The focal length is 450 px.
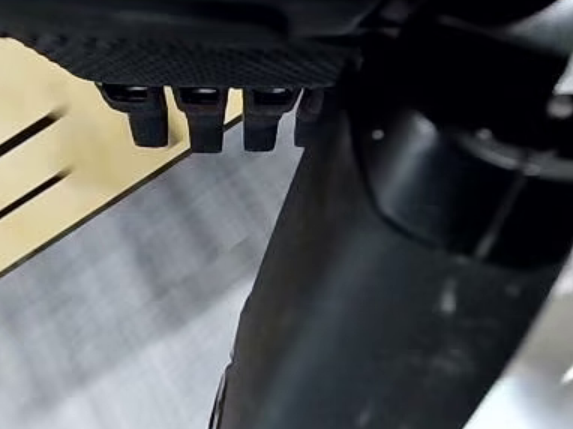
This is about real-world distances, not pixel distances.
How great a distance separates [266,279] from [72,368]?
0.68m

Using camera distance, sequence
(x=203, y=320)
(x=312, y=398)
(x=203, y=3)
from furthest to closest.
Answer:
(x=203, y=320) → (x=312, y=398) → (x=203, y=3)

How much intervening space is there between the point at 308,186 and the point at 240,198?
2.092ft

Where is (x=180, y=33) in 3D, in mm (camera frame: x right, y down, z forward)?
(-14, -24, 59)

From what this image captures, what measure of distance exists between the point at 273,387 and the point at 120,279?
0.65 metres

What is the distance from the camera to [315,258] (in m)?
0.06

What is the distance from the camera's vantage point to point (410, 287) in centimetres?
5.9

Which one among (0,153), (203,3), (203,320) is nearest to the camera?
(203,3)

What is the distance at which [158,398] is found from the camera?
2.063ft

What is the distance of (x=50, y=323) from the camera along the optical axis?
667mm

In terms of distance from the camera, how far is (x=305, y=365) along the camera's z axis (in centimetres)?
7.2

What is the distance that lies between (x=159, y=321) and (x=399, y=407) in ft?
2.07

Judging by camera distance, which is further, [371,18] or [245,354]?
[245,354]

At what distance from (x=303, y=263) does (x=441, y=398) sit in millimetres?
28

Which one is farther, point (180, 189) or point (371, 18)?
point (180, 189)

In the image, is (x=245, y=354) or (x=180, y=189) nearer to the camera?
(x=245, y=354)

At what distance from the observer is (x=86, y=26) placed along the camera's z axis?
57 millimetres

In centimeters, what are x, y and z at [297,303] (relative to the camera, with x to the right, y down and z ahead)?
(0.2, 1.3, 6.9)

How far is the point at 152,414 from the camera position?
623 millimetres

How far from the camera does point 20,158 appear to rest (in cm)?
41.7

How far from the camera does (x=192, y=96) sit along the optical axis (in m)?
0.13

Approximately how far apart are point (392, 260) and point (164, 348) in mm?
645

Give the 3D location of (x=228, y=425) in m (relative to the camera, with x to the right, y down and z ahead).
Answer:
(-0.012, 0.043, 0.095)
